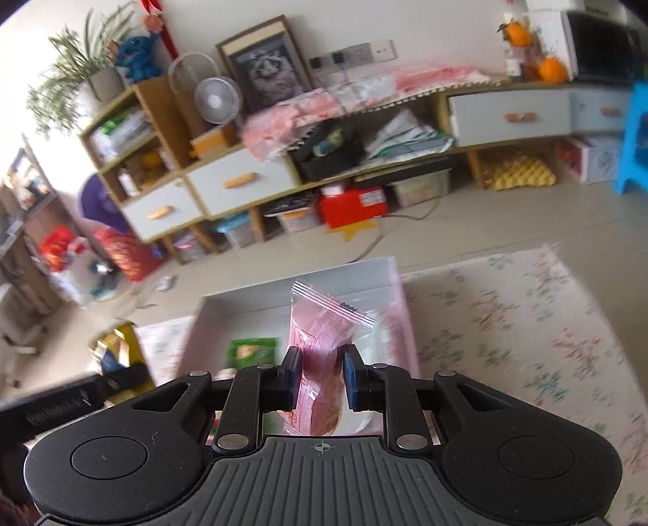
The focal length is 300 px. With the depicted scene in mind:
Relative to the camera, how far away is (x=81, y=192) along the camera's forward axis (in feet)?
3.377

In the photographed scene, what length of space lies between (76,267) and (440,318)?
1796 mm

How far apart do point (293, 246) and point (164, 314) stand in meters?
0.571

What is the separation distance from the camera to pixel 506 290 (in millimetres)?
285

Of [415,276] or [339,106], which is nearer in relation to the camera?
[415,276]

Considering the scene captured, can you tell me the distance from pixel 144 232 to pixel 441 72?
4.187 ft

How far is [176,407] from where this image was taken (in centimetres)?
6.5

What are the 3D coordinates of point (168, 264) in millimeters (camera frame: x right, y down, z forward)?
(-753, 1, 1347)

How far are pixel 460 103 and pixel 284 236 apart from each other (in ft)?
2.571

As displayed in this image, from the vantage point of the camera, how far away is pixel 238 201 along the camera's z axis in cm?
104.3

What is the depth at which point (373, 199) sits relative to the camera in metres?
1.005

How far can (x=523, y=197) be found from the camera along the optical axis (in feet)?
2.853

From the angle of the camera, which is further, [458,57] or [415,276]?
[458,57]

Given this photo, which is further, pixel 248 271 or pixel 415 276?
pixel 248 271

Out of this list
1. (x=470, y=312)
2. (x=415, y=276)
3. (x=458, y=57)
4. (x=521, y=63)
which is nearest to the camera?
(x=470, y=312)

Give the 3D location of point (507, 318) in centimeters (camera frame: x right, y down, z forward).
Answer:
(18.2, 5.3, 26.1)

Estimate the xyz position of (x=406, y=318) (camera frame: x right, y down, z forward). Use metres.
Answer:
(0.072, 0.048, 0.258)

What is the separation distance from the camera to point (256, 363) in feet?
0.874

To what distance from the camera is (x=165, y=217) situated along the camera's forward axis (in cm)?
109.1

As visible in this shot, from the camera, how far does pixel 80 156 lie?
1.160 meters

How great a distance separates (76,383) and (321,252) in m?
0.867

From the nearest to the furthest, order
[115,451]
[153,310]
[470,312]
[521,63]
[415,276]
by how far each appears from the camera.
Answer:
[115,451] < [470,312] < [415,276] < [521,63] < [153,310]

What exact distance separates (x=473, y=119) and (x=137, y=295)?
60.14 inches
